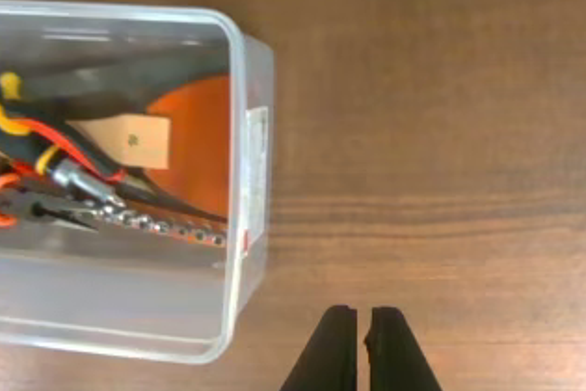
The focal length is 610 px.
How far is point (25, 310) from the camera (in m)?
0.360
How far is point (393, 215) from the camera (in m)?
0.397
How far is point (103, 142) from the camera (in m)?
0.400
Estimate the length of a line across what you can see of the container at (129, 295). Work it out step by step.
True span ≈ 18.6 cm
Opposite edges: (9, 341), (24, 1)
Span in pixels = √((24 − 9)² + (341 − 1)²) = 340 px
